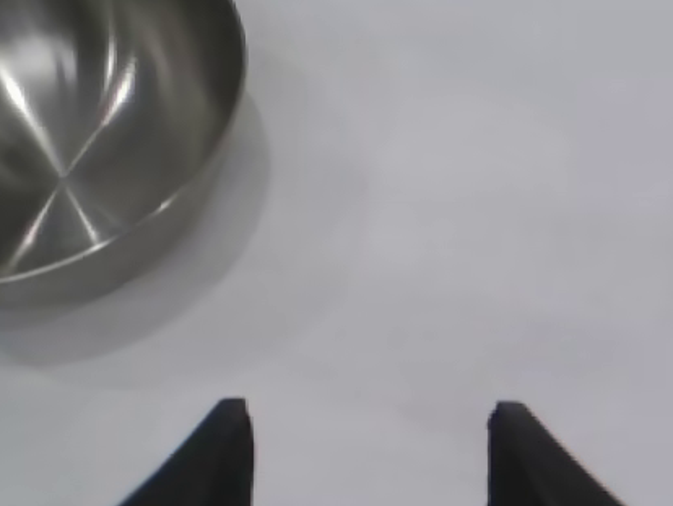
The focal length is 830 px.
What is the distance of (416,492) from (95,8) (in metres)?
0.30

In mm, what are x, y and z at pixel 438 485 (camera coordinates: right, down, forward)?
(42, 97, 347)

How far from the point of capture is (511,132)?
17.33 inches

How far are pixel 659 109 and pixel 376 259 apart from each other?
0.18 metres

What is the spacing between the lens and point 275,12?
1.626 feet

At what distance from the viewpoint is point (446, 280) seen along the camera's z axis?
39.6cm

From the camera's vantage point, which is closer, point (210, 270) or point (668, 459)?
point (668, 459)

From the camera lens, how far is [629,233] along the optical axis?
404mm

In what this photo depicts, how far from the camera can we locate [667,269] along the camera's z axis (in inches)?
15.45

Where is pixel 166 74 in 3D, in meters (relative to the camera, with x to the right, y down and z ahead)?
(-0.090, -0.095, 0.448)

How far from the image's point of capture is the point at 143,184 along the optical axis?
0.43 meters

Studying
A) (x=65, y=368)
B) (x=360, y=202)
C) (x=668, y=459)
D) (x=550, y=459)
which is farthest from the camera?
(x=360, y=202)

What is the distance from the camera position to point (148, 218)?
1.078ft

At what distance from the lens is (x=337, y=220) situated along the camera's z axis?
16.42 inches

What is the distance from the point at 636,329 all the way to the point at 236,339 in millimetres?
183

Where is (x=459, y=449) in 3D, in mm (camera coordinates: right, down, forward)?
(52, 84, 354)

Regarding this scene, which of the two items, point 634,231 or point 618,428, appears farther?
point 634,231

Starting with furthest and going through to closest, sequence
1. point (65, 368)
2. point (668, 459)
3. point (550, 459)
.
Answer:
point (65, 368), point (668, 459), point (550, 459)

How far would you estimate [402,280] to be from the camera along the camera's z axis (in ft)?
1.30

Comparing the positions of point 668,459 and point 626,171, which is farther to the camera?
point 626,171

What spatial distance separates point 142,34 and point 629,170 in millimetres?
265

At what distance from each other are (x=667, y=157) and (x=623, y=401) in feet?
0.46

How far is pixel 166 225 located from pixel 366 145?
0.433 ft
